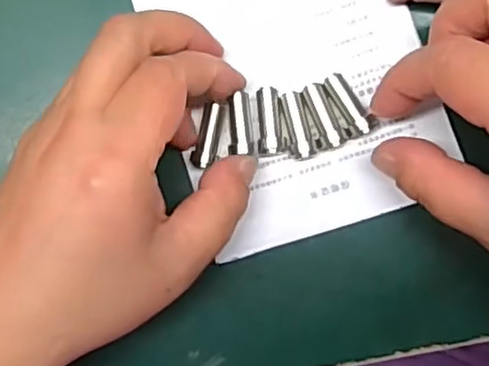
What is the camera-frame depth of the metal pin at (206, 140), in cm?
26.3
